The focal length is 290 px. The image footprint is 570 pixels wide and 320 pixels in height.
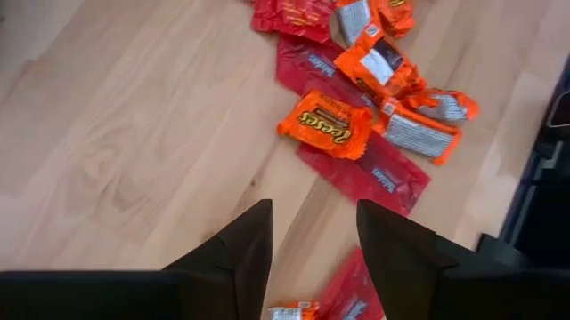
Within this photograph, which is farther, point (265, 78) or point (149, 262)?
point (265, 78)

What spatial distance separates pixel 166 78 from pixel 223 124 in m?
0.058

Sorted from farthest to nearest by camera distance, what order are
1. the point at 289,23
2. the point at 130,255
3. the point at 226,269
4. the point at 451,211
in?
1. the point at 451,211
2. the point at 289,23
3. the point at 130,255
4. the point at 226,269

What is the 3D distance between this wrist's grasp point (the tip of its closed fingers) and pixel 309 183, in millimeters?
137

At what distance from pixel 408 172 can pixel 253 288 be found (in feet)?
0.692

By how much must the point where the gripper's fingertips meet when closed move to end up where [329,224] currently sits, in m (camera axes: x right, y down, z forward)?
(0.026, 0.034, 0.136)

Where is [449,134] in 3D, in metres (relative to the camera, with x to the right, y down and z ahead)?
(0.142, -0.025, 0.252)

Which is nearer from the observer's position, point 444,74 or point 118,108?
point 118,108

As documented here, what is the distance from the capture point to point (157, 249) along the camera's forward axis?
0.720 ft

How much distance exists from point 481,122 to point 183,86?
28.3 centimetres

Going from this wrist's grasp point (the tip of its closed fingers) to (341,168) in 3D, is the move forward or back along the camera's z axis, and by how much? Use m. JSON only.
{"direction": "forward", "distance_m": 0.135}

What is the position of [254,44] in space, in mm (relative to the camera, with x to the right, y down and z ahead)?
(-29, -102, 250)

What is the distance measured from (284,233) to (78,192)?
0.524 ft

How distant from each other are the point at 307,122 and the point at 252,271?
0.170 meters

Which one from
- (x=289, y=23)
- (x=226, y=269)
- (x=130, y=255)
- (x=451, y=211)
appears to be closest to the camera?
(x=226, y=269)

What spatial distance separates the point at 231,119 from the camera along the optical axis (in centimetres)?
24.0

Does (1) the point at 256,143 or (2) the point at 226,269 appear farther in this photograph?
(1) the point at 256,143

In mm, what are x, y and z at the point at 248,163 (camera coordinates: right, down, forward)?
(-32, 0, 239)

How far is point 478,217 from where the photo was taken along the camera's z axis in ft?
0.897

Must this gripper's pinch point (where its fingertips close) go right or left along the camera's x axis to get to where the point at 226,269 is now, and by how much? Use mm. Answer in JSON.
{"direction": "left", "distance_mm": 23}

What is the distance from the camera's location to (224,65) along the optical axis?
243 millimetres

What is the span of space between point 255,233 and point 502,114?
1.042ft

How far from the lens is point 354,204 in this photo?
25.1 centimetres

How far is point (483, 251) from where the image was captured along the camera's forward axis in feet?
0.863

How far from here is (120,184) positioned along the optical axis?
0.219 m

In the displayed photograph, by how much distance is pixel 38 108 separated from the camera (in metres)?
0.214

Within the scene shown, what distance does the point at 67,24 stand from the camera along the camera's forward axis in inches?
8.80
